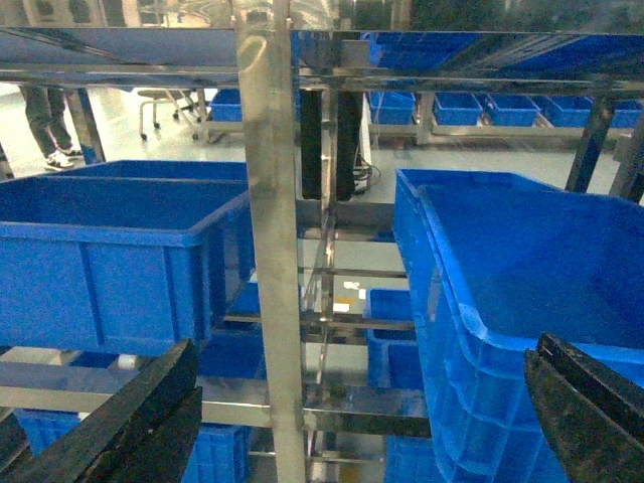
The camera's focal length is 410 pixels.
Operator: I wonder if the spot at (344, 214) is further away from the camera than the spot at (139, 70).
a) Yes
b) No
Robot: a) Yes
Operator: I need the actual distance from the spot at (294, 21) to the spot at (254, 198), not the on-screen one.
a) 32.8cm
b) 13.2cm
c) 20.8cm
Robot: b) 13.2cm
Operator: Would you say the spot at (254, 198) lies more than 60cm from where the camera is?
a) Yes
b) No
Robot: b) No
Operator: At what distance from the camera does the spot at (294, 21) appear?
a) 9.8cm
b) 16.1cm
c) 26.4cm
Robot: c) 26.4cm
